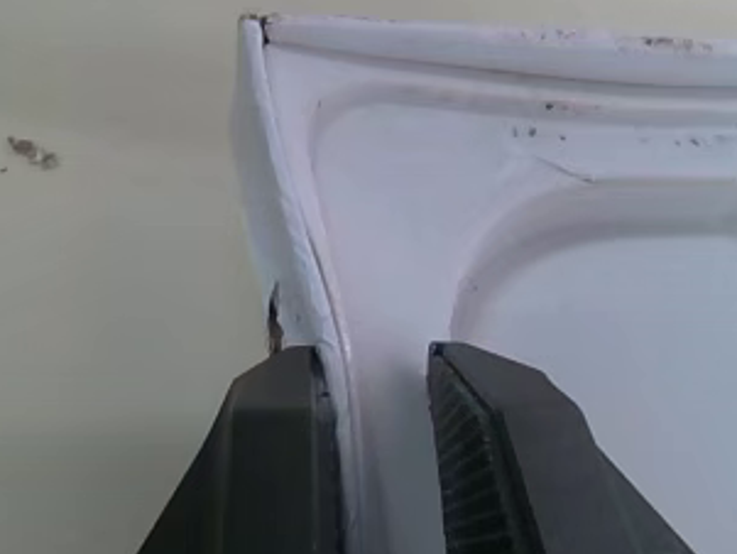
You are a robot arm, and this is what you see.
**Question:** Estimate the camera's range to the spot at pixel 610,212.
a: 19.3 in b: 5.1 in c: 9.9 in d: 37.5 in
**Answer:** b

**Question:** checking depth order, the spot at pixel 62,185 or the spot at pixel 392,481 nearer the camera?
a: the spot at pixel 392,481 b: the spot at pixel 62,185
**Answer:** a

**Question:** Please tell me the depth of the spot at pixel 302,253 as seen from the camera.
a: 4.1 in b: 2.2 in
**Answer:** a

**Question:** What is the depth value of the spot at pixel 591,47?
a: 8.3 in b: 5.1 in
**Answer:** b

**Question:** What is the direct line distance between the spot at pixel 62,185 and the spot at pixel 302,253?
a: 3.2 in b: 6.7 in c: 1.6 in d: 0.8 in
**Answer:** c

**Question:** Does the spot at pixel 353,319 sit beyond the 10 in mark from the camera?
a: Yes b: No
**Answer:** b

